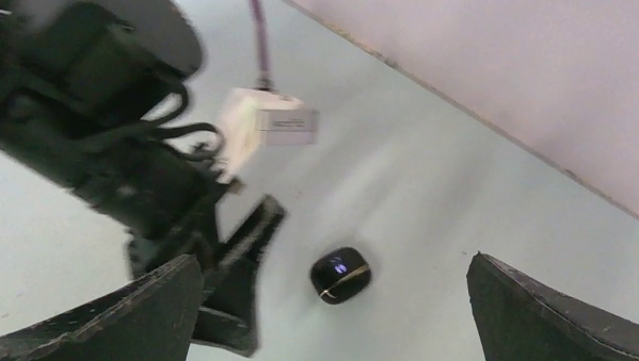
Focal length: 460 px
Query: depth of the spot at pixel (x=462, y=35)
No need to be exact. Reply in plain English.
Result: I'd estimate 54 cm.
Query: Give me the range from the camera to the spot at pixel (x=93, y=64). No need to be exact. Reply in plain English.
Result: The depth is 21 cm.
Query: Which sits further from the lens, the spot at pixel (x=25, y=68) or the spot at pixel (x=565, y=52)? Reply in plain English.
Result: the spot at pixel (x=565, y=52)
Query: Find the depth of the spot at pixel (x=421, y=23). No need to be exact. Reply in plain English.
Result: About 56 cm.
Query: Roughly how far is the spot at pixel (x=14, y=136) from the spot at pixel (x=421, y=23) in the actual scene? No need to be exact. Reply in plain English.
Result: I'd say 47 cm.
Query: How far do you reckon the spot at pixel (x=240, y=31) is from the spot at pixel (x=462, y=35)? No need to be exact. Reply in plain English.
Result: The distance is about 27 cm.
Query: How much distance separates the camera from the spot at pixel (x=240, y=31)? No need to be exact. Reply in plain English.
Result: I'd estimate 60 cm.
Query: Tell me the distance from the camera to the spot at pixel (x=14, y=136). No need to be exact. Reply in plain English.
Result: Estimated at 23 cm.
